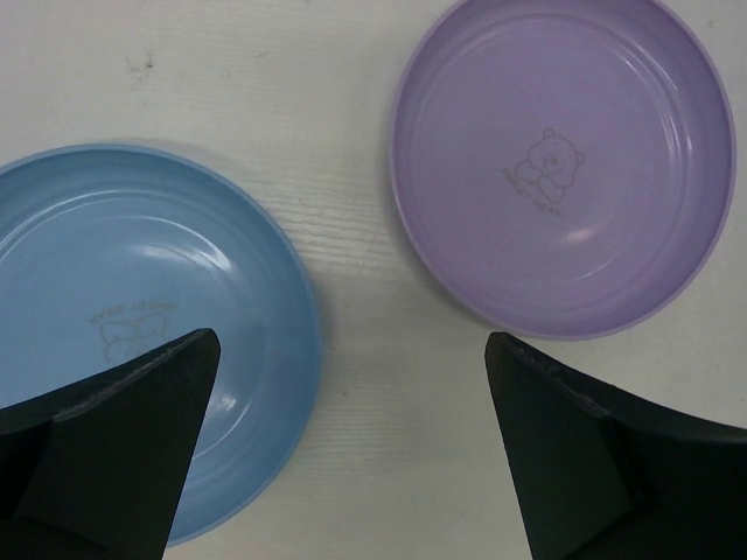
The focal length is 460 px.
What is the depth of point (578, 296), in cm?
26.5
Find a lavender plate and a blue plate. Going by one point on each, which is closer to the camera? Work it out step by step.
Lavender plate: at (560, 162), depth ≈ 26.5 cm
Blue plate: at (130, 315), depth ≈ 23.5 cm
Compare the depths: 23.5 < 26.5
Answer: blue plate
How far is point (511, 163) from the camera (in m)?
0.261
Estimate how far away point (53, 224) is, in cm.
22.5
